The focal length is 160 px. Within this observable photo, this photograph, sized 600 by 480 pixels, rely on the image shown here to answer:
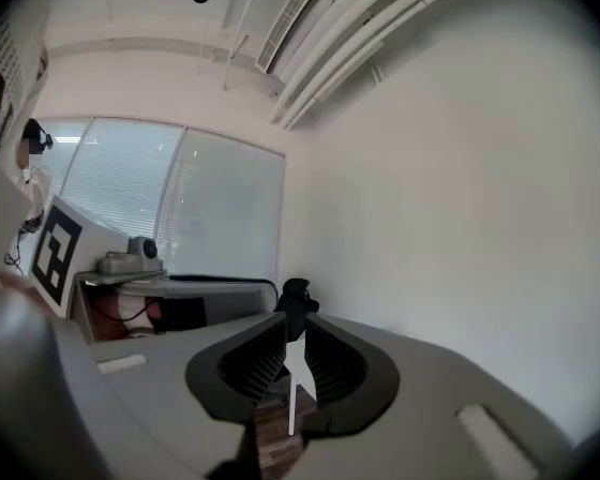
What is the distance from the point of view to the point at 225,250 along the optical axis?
1379 millimetres

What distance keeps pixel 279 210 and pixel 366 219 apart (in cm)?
90.8

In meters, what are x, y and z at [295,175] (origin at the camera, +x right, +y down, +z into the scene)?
(-0.054, -0.755, 1.802)

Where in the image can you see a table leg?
(291,411)

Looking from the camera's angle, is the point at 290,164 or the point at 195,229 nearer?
the point at 195,229

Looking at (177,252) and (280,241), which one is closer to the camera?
(177,252)

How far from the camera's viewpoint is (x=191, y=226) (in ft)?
4.070

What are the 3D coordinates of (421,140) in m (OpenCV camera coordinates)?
(0.743, -0.594, 0.754)

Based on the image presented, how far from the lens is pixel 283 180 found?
5.645ft

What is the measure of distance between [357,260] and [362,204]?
16.84 inches

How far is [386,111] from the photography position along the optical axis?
0.962m

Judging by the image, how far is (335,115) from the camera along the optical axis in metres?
1.509

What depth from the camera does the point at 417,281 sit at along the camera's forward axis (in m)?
0.766

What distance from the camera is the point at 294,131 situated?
6.073 ft

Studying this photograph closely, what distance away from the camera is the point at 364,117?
115.2 cm

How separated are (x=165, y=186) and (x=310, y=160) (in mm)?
1586

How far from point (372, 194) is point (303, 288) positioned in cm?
90.5
